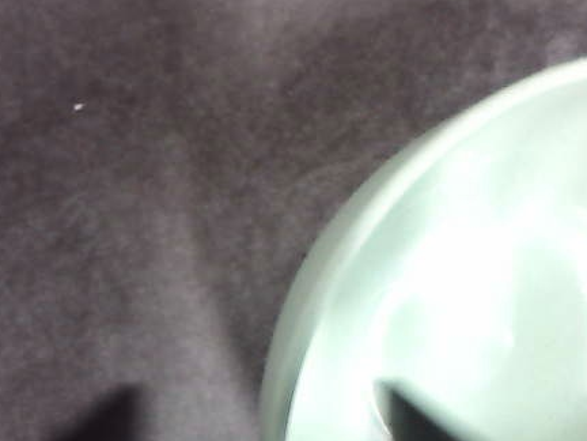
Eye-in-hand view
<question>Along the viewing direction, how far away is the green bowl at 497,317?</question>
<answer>Estimated at 6.2 inches.</answer>
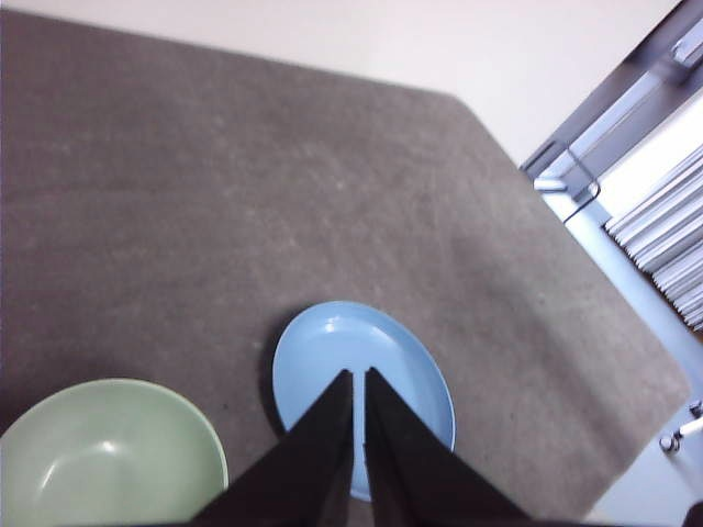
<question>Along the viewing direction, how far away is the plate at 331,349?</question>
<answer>Estimated at 20.0 inches.</answer>
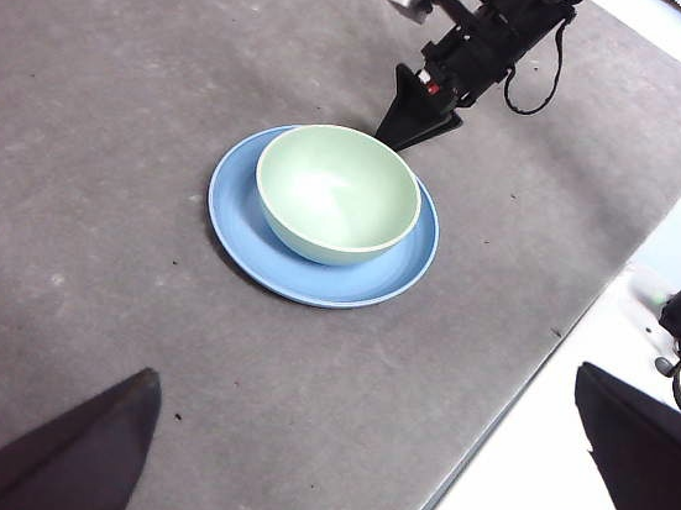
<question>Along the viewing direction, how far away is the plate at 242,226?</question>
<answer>Estimated at 18.4 inches.</answer>
